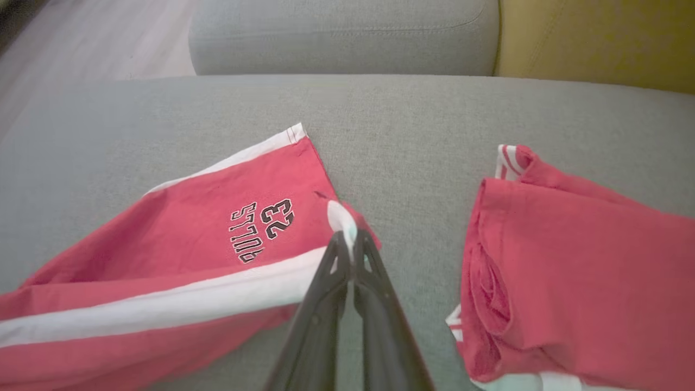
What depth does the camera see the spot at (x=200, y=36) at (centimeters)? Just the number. 47
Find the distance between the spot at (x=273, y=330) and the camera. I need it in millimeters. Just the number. 210
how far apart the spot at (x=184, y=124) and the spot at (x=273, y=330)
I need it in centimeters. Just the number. 27
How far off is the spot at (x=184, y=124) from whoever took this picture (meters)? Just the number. 0.32
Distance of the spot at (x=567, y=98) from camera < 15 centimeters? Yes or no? No
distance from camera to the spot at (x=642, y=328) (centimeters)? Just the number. 15
